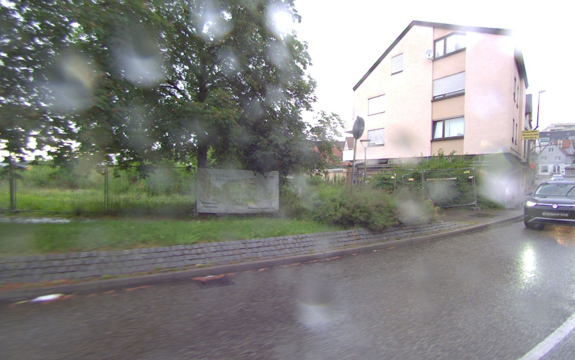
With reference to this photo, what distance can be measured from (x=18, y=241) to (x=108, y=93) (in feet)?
10.1

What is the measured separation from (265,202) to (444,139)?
47.6ft

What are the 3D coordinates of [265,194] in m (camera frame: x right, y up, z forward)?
(-0.92, -0.57, 13.15)

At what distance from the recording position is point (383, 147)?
26.1 metres

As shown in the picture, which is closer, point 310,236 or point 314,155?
point 310,236

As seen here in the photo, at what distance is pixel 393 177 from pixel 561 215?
833cm

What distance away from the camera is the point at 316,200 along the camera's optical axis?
29.9 feet

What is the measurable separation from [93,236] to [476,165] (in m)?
18.6

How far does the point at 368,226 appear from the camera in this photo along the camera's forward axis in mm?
8005

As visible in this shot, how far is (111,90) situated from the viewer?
6542 mm

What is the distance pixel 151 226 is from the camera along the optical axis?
20.5 ft

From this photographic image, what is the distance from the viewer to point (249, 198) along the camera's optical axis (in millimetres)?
13096

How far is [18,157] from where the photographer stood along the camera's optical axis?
19.2 feet

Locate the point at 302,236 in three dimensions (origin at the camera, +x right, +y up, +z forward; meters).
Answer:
(0.35, -1.26, 7.18)

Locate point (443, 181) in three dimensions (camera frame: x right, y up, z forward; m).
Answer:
(8.29, -0.09, 16.56)

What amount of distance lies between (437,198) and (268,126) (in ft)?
33.6

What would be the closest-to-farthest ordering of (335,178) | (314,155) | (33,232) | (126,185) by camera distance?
1. (33,232)
2. (314,155)
3. (126,185)
4. (335,178)

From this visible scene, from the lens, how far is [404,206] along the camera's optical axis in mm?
8827

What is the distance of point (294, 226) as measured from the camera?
738cm

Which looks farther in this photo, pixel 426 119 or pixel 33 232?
pixel 426 119

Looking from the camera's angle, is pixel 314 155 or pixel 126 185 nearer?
pixel 314 155

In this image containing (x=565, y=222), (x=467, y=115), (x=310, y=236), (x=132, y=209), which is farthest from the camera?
(x=467, y=115)

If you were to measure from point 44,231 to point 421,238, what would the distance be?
8.54m
